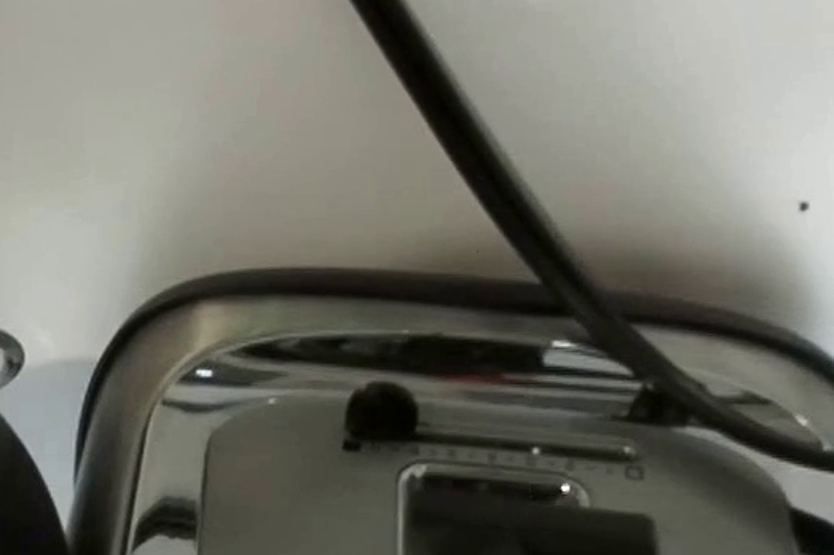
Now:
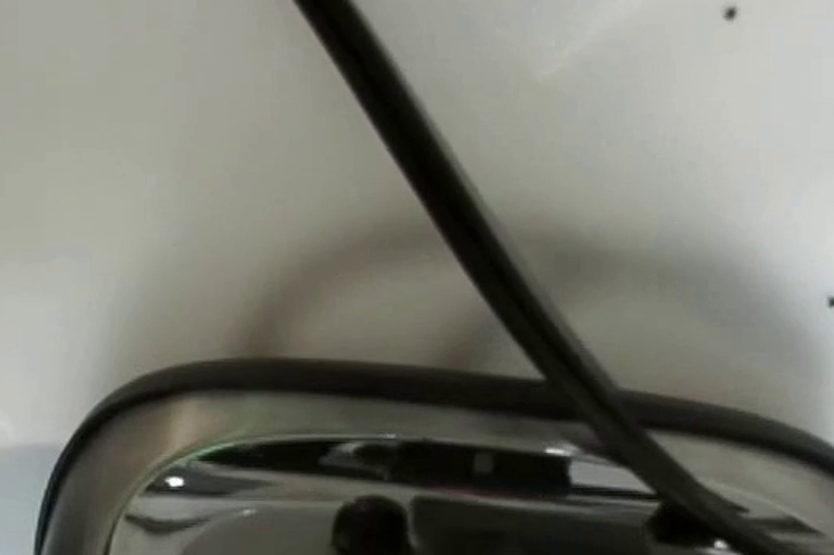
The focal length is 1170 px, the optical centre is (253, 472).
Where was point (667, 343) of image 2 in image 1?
[653, 249]
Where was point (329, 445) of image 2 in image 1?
[342, 340]
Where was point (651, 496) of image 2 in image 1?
[632, 377]
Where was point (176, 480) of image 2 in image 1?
[205, 372]
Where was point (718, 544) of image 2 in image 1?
[693, 422]
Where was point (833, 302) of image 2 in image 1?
[804, 206]
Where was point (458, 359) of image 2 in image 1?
[462, 265]
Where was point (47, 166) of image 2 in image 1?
[84, 94]
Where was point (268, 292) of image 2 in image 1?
[287, 208]
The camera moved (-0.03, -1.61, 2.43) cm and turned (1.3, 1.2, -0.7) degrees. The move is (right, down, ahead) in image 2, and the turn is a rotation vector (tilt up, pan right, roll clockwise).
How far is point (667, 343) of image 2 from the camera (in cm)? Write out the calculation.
Same point in image 1: (653, 249)
Lens distortion: small
Corrected for the turn = (653, 249) rotated by (-1.3, -1.2, 0.7) degrees = (627, 283)
Shift in y = 283 - 343 = -60 px
Pixels from centre = 283 - 472 = -189 px
Depth = (focal length * move down - pixels from centre * move ahead) / shift = (1170 * (-1.61) - (-189) * 2.43) / (-60) = (-1883.7 - (-459.27)) / (-60) = -1424.43 / (-60) = 23.7 cm
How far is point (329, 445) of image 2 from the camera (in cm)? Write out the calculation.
Same point in image 1: (342, 340)
Lens distortion: small
Corrected for the turn = (342, 340) rotated by (-1.3, -1.2, 0.7) degrees = (319, 368)
Shift in y = 368 - 445 = -77 px
Pixels from centre = 368 - 472 = -104 px
Depth = (focal length * move down - pixels from centre * move ahead) / shift = (1170 * (-1.61) - (-104) * 2.43) / (-77) = (-1883.7 - (-252.72)) / (-77) = -1630.98 / (-77) = 21.2 cm
